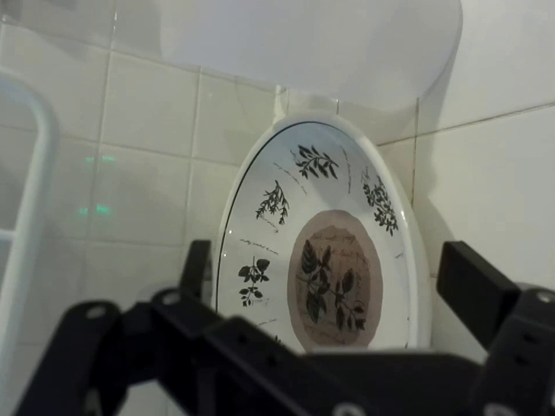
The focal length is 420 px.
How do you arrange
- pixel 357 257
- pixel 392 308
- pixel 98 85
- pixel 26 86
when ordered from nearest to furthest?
pixel 392 308, pixel 357 257, pixel 26 86, pixel 98 85

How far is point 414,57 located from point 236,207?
274mm

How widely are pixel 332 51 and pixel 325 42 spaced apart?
1.1 cm

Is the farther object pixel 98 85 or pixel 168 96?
pixel 168 96

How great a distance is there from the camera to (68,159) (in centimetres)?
46.9

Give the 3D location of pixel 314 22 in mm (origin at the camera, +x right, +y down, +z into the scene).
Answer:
(25, -128, 294)

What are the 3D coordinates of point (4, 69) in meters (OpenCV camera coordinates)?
(-0.295, -0.151, 0.440)

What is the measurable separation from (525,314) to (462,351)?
224 mm

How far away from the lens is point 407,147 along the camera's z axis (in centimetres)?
38.1

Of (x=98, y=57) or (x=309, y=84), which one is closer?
(x=309, y=84)

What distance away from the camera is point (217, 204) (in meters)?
0.561

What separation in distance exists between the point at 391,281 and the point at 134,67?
1.270ft

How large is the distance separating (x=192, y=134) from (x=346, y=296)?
288mm

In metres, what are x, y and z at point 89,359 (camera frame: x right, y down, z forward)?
(-0.040, 0.032, 0.088)

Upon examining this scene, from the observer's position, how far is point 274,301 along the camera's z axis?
20.18 inches

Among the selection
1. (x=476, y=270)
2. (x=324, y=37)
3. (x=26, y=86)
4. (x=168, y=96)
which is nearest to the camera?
(x=476, y=270)

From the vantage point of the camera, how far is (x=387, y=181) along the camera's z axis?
28.3cm

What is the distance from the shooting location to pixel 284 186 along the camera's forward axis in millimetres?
495

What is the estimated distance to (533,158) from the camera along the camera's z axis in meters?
0.286

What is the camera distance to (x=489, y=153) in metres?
0.312

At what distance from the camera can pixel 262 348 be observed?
8.8 cm

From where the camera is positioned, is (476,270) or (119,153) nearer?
(476,270)

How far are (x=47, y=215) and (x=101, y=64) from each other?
18.8 cm
